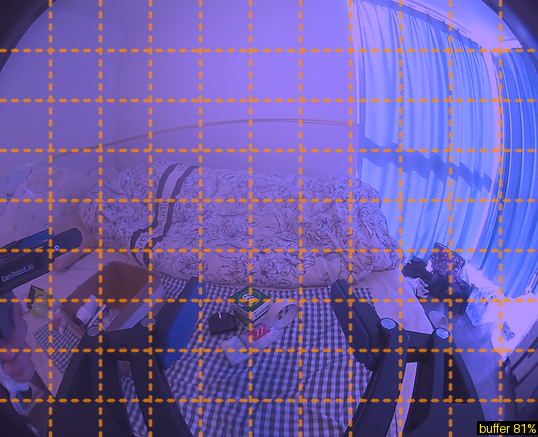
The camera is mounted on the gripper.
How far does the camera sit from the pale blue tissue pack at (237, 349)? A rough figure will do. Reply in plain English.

Roughly 425mm from the viewpoint.

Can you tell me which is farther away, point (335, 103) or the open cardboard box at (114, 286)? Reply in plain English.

Point (335, 103) is farther.

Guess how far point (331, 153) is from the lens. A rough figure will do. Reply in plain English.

About 1244mm from the camera.

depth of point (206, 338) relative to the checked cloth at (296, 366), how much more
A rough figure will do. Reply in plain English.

Looks like 78mm.

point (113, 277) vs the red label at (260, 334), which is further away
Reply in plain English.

Looks like point (113, 277).

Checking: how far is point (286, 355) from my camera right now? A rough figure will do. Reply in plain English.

Approximately 426mm.

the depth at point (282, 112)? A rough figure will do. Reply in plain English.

Close to 1193mm.

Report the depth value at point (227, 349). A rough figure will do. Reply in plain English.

Somewhere near 427mm.

